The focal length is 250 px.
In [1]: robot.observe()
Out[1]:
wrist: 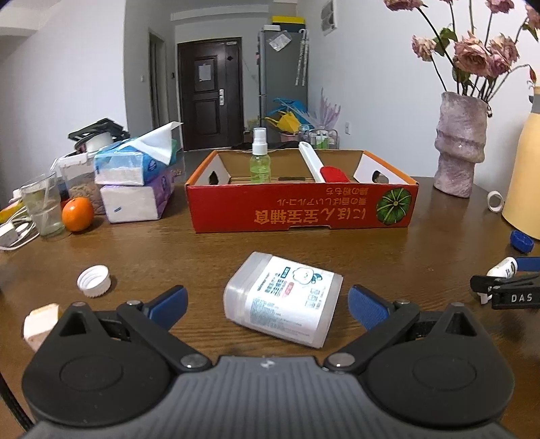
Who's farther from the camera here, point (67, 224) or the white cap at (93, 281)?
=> Point (67, 224).
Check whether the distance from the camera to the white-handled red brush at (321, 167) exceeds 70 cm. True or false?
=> False.
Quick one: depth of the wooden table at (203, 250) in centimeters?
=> 31.0 cm.
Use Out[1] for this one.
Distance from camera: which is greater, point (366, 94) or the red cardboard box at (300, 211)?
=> Point (366, 94).
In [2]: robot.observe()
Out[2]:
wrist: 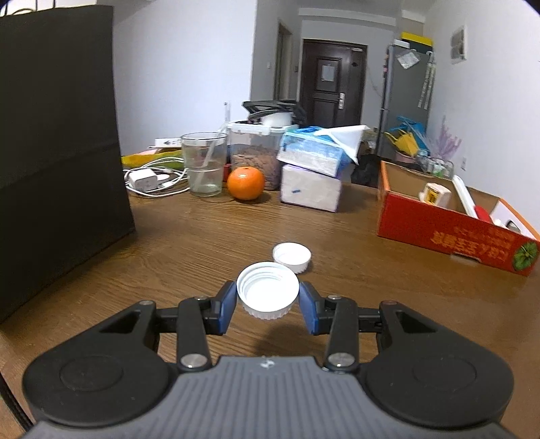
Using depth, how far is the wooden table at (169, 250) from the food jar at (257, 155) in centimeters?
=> 25.1 cm.
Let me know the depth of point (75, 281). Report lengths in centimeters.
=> 22.3 cm.
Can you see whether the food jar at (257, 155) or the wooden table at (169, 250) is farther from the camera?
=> The food jar.
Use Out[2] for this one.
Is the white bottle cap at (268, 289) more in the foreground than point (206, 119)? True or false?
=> True.
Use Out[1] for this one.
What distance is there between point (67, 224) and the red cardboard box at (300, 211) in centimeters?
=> 38.6 cm.
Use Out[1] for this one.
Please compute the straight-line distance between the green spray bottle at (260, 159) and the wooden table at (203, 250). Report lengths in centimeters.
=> 16.2 cm.
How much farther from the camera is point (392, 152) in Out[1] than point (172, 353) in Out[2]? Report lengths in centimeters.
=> 102.3 cm.
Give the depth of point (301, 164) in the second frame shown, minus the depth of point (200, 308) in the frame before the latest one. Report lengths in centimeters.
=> 17.8 cm.
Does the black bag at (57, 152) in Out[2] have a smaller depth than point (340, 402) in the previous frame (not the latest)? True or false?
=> False.
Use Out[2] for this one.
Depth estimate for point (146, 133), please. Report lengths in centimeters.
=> 296.3 cm.
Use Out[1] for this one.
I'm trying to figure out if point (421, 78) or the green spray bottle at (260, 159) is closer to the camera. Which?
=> The green spray bottle at (260, 159).
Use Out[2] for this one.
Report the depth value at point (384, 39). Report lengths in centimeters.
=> 320.0 cm.
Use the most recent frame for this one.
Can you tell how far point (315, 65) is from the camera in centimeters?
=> 386.9 cm.
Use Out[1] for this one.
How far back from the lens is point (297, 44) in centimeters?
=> 236.2 cm.
